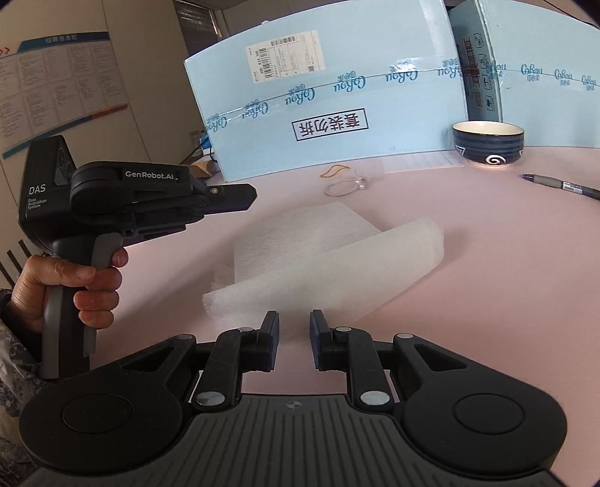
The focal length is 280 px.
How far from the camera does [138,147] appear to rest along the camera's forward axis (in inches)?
75.47

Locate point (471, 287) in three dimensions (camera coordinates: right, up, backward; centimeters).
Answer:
(12.1, -2.5, -15.8)

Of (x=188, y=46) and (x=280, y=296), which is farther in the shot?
(x=188, y=46)

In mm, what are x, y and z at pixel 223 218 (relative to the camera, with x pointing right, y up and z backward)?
(-94, 46, -384)

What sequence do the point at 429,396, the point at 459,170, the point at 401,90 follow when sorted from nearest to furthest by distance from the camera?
1. the point at 429,396
2. the point at 459,170
3. the point at 401,90

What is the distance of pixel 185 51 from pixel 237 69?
3014mm

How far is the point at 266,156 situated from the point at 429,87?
1.055 feet

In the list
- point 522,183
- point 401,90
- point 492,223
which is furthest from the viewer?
point 401,90

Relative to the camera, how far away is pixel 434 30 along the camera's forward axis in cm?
28.9

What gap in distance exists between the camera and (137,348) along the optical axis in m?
0.196

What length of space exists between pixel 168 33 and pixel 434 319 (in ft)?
11.186

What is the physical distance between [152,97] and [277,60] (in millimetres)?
2307

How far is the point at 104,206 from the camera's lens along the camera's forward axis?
157 millimetres

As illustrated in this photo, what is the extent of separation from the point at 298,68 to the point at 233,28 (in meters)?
4.321

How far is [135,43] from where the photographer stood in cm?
171.7

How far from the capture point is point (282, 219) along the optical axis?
0.320 meters

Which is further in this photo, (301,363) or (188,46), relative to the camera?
(188,46)

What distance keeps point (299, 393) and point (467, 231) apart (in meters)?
0.191

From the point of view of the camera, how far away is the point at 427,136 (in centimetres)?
40.1

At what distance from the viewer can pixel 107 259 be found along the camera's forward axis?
0.176 metres

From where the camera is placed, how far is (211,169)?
0.675 m

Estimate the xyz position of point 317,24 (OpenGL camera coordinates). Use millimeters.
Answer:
(43, 365, -341)

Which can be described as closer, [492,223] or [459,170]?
[492,223]
